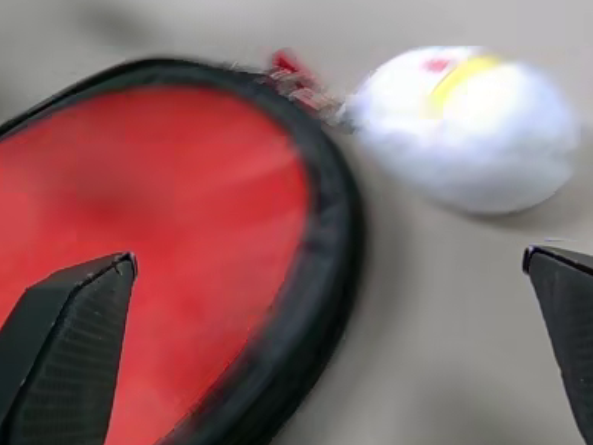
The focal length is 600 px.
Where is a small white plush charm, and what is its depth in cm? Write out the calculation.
Position in the image: (466, 124)
Opposite edges: (359, 88), (571, 167)
Size in the image = sqrt((571 - 359)^2 + (167 - 88)^2) = 226 px
True size ≈ 6.6 cm
Distance = focal length * true size / size in the image = 600 * 6.6 / 226 = 17.5 cm
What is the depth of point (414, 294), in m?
0.178
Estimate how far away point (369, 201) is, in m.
0.203
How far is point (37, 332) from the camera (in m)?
0.071
